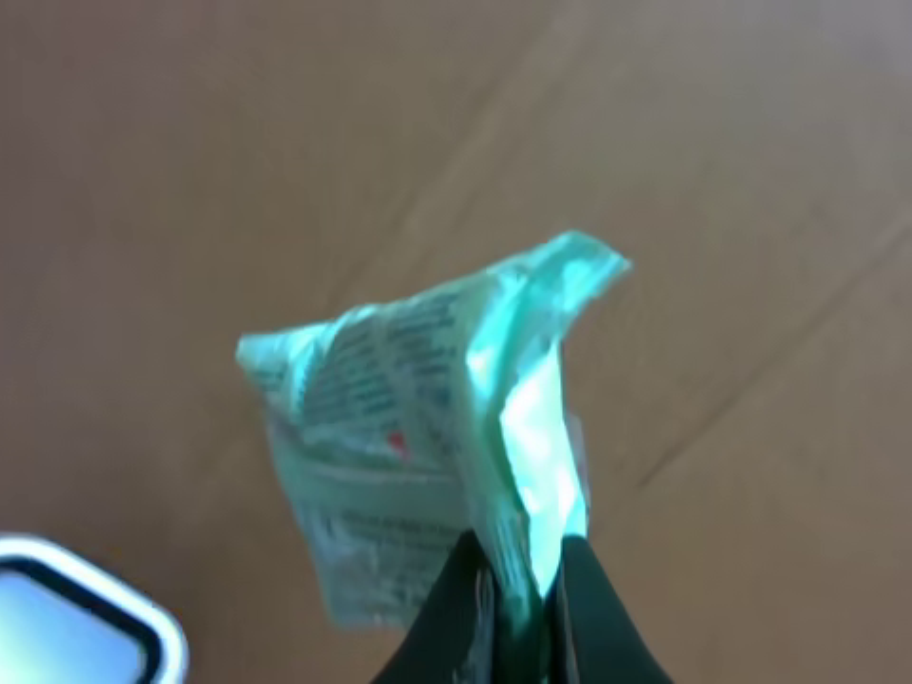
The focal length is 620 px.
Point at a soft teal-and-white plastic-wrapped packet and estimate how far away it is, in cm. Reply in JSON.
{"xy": [409, 388], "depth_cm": 9.8}
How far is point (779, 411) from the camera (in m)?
0.24
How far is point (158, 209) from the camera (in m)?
0.23
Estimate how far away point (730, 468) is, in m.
0.25
